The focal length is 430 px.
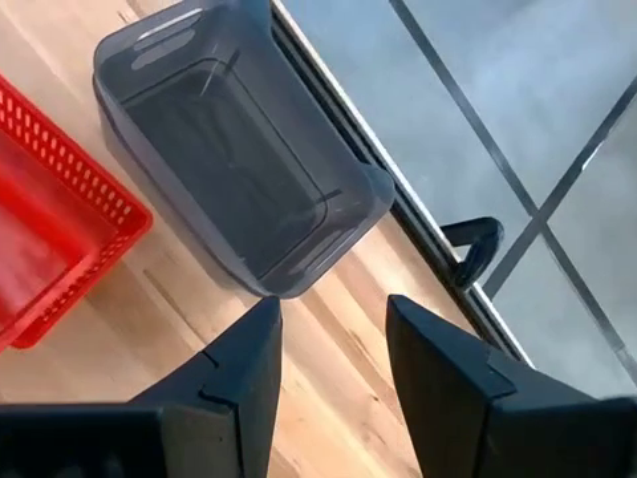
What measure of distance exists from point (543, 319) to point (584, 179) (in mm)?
788

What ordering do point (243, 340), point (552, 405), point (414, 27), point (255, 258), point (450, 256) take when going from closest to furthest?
point (552, 405) < point (243, 340) < point (255, 258) < point (450, 256) < point (414, 27)

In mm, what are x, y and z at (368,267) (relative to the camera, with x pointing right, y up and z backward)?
(51, -29, -449)

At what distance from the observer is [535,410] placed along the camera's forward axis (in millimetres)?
54

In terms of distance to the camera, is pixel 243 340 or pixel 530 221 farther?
pixel 530 221

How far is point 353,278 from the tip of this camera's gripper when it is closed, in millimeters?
331

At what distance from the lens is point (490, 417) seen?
6.2 centimetres

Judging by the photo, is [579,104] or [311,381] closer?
[311,381]

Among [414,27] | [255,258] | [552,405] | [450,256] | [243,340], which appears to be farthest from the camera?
[414,27]

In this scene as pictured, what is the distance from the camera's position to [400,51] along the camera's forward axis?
1.653 metres

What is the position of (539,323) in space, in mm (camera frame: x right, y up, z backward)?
(893, -342, -1780)

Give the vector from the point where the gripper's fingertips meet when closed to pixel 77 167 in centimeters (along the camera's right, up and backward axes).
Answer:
(-17.2, 6.8, -18.0)

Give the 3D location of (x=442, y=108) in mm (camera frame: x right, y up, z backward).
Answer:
(485, 514, -1717)

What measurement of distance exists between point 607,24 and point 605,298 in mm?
1582

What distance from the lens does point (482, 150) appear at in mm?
1790

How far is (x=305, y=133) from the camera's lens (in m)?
0.377

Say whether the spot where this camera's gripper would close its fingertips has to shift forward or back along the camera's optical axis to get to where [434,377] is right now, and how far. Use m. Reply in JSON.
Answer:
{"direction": "back", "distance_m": 0.031}

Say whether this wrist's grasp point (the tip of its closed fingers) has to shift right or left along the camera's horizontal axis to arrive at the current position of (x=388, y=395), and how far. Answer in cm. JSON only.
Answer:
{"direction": "right", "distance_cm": 6.4}

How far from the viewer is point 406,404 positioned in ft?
0.300

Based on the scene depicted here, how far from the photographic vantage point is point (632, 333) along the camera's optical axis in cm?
211.0

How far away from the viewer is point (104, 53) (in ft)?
0.858

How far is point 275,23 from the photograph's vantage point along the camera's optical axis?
0.386 meters

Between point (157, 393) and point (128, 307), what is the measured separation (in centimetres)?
29.8

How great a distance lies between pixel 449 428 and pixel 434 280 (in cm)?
42.8

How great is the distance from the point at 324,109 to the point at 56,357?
1.012 feet

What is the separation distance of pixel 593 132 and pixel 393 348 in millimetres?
2618

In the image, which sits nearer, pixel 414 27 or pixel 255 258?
pixel 255 258
